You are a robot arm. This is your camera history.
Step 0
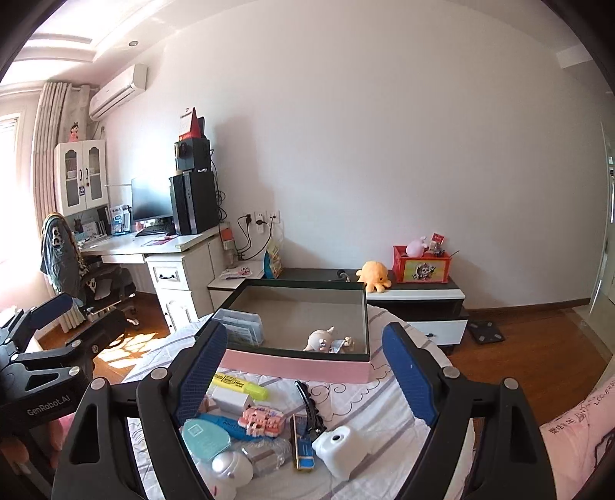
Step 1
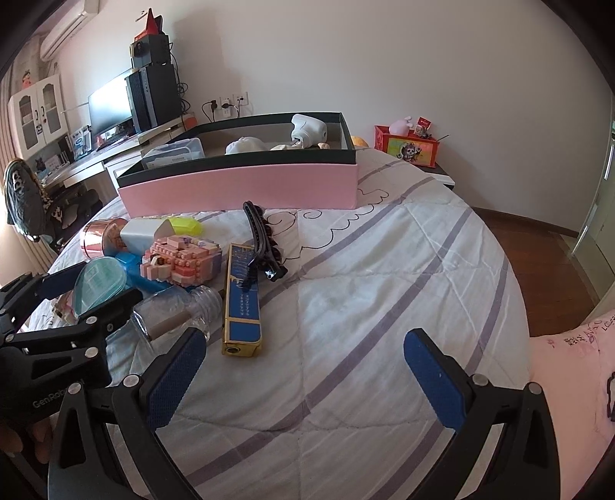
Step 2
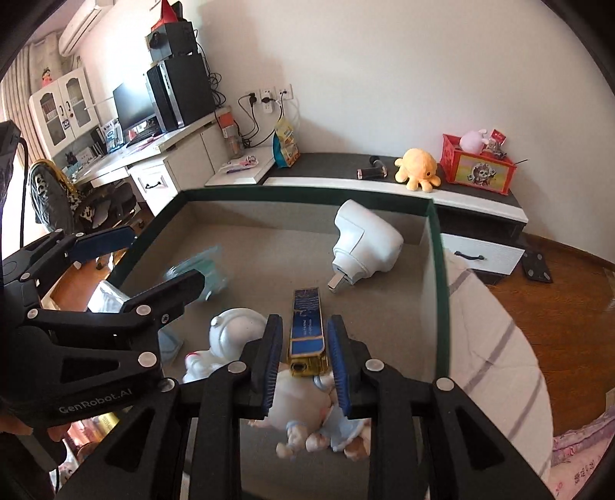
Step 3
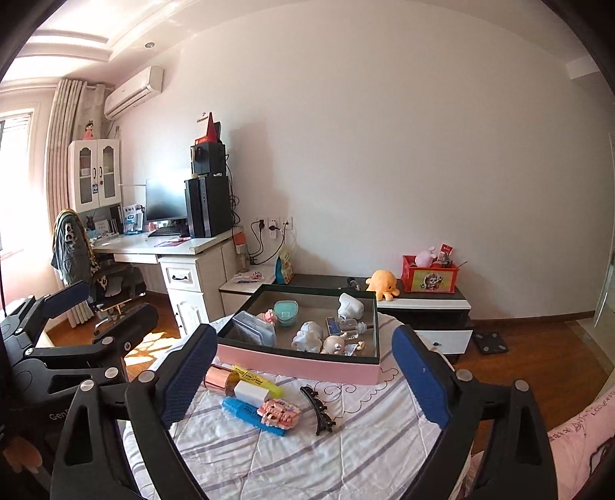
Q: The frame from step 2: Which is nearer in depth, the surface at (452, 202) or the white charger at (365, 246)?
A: the white charger at (365, 246)
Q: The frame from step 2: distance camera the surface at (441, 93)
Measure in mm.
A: roughly 706 mm
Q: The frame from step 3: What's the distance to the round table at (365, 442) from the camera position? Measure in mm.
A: roughly 230 mm
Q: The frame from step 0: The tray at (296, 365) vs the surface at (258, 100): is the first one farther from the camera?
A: no
